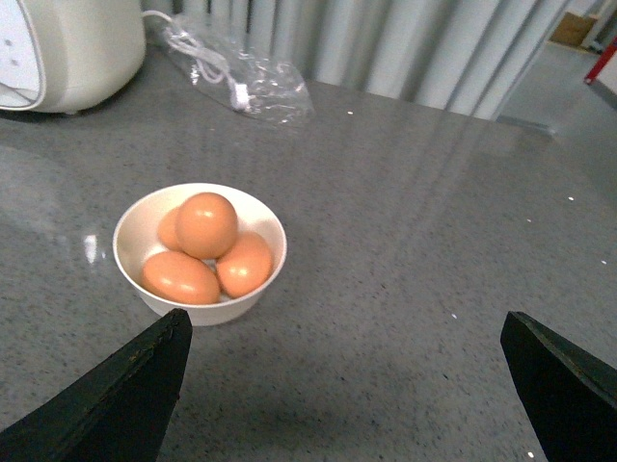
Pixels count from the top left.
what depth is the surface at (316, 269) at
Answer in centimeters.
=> 33.8 centimeters
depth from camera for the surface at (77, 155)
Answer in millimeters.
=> 379 millimeters
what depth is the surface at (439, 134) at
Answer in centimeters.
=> 58.3 centimeters
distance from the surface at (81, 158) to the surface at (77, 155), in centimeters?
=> 0.7 centimeters
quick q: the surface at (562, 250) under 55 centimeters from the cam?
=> Yes
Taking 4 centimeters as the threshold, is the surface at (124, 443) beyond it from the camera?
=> Yes
